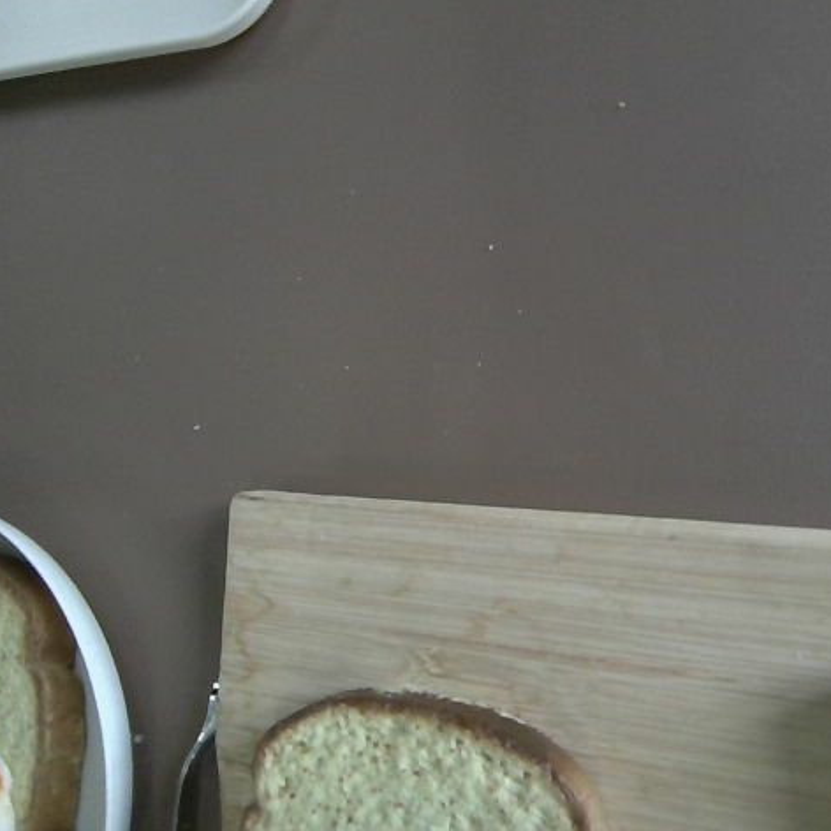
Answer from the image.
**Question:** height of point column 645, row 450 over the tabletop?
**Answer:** About 0 mm

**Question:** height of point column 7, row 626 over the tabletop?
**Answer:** About 20 mm

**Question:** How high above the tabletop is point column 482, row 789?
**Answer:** About 31 mm

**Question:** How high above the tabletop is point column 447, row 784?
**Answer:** About 32 mm

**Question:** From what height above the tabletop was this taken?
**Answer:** About 244 mm

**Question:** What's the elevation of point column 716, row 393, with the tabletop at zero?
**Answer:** About 0 mm

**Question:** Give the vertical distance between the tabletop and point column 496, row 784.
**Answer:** About 31 mm

